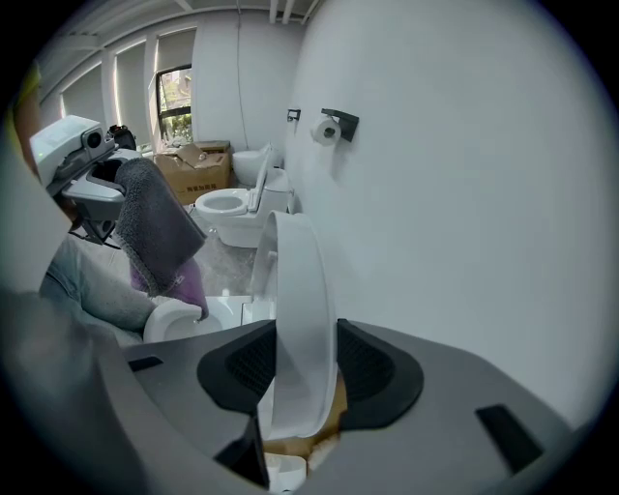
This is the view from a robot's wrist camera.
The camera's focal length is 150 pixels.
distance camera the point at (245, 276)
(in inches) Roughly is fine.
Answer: Maybe 43 inches.
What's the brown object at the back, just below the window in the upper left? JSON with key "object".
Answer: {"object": "cardboard box"}
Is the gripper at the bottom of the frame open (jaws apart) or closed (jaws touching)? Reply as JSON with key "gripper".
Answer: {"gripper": "open"}
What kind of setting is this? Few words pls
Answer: White-walled room with several toilets
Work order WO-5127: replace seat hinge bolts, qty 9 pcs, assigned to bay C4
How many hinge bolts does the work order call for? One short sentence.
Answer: The work order calls for 9 pcs of seat hinge bolts.
